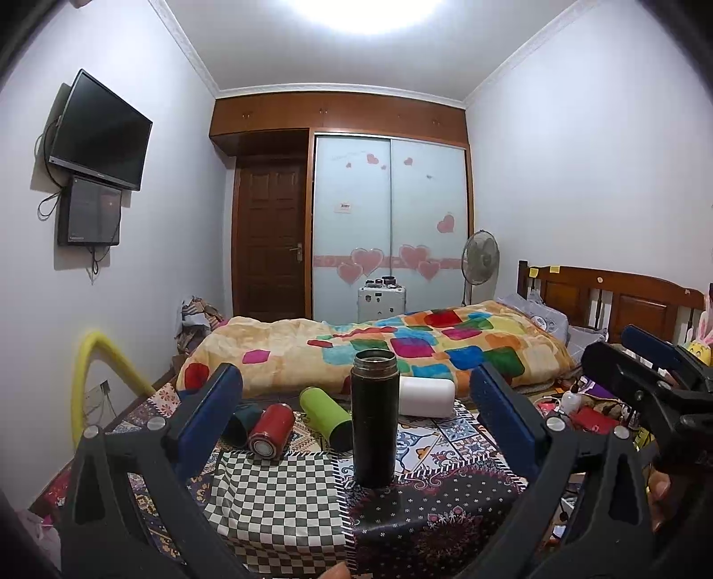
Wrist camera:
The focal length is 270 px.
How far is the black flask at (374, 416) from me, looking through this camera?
Roughly 0.31 m from the viewpoint.
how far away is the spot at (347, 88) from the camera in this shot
Estimated at 2.13 m.
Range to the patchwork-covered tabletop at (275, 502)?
It's 0.28 m away.
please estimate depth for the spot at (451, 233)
It's roughly 2.44 m from the lens.
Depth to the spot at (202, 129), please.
About 1.90 m.
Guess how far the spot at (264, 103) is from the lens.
2.09 m, roughly.
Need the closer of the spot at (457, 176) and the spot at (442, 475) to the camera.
It's the spot at (442, 475).
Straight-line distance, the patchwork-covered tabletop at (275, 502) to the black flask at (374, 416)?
Around 0.19 m, point to point.
